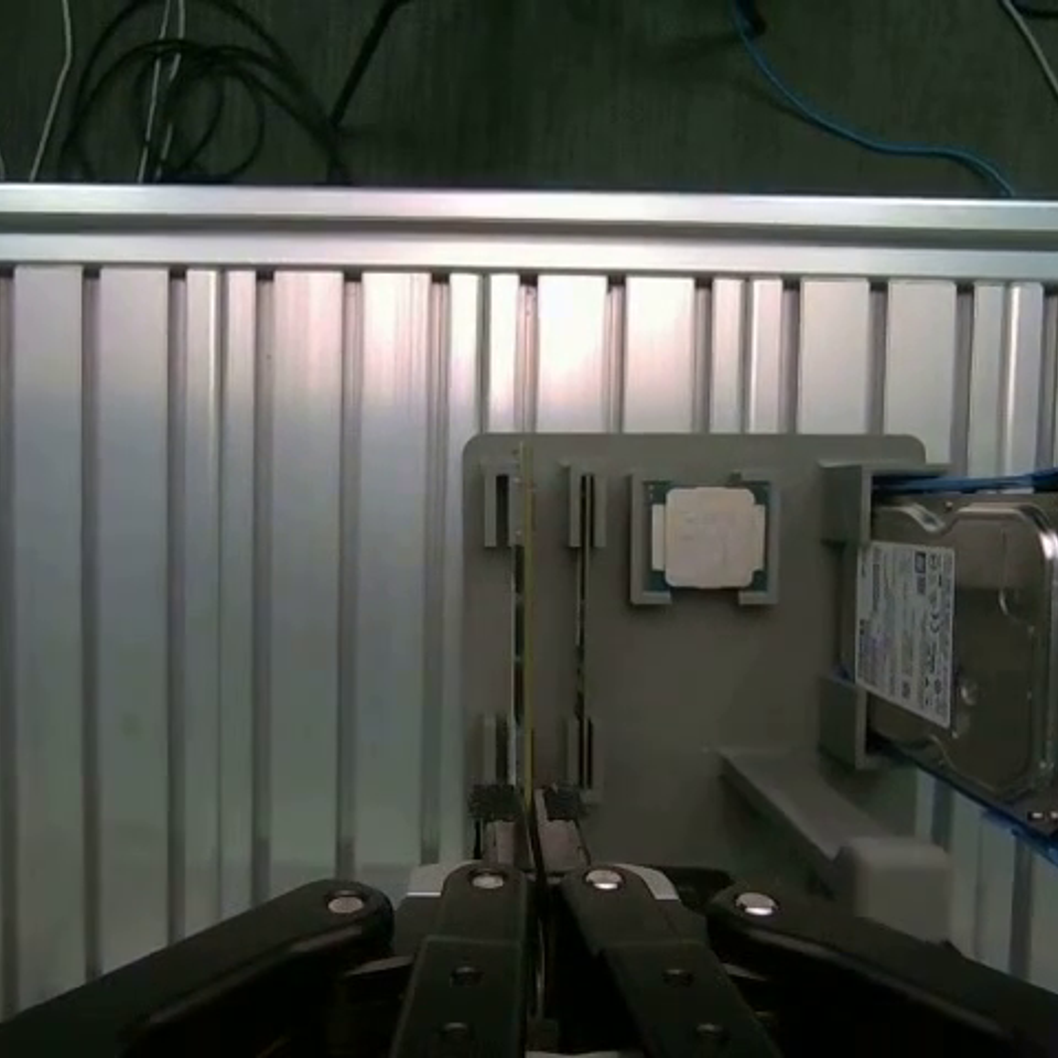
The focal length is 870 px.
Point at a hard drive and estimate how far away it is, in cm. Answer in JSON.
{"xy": [992, 682], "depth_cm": 27.0}
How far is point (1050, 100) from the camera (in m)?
1.224
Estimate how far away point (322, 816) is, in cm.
40.0
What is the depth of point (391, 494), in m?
0.395
